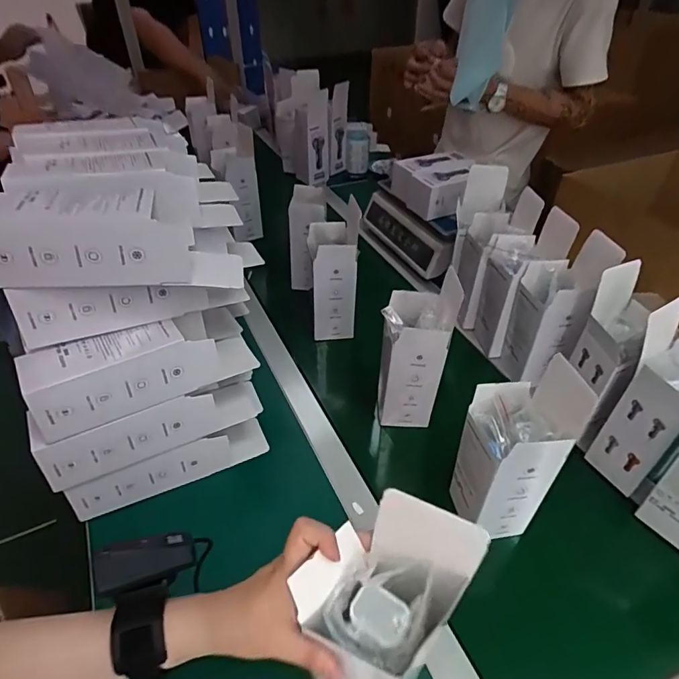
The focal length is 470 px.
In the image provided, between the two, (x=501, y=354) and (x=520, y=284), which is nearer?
(x=520, y=284)

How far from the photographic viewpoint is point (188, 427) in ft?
1.89

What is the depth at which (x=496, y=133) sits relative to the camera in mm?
1052

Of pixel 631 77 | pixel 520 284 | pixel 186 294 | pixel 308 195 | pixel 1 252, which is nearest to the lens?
pixel 1 252

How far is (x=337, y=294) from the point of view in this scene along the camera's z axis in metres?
0.78

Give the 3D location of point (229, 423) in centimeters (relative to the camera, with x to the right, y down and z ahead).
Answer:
(-14.4, 11.1, 61.4)

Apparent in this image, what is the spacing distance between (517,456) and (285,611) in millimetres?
262

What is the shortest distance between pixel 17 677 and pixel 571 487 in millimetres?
658

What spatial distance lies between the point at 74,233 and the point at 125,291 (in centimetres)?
8.4

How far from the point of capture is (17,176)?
49.0cm

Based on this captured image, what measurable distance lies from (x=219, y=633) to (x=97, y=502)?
318 millimetres

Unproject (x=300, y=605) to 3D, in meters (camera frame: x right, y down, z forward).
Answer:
(-0.026, 0.180, 0.315)

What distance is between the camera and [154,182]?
0.52 metres

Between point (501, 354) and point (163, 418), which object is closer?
point (163, 418)

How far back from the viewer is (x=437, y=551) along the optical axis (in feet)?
1.00

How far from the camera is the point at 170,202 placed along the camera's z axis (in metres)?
0.54

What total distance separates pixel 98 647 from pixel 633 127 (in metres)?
1.91

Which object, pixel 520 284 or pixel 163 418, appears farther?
pixel 520 284

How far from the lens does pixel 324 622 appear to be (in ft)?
1.03

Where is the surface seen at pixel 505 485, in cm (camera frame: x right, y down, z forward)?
(17.6, 15.5, 49.6)

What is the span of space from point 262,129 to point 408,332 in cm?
133.1

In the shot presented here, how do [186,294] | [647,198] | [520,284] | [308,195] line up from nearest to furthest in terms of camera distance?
[186,294] → [520,284] → [308,195] → [647,198]

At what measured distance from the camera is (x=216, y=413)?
59.8cm
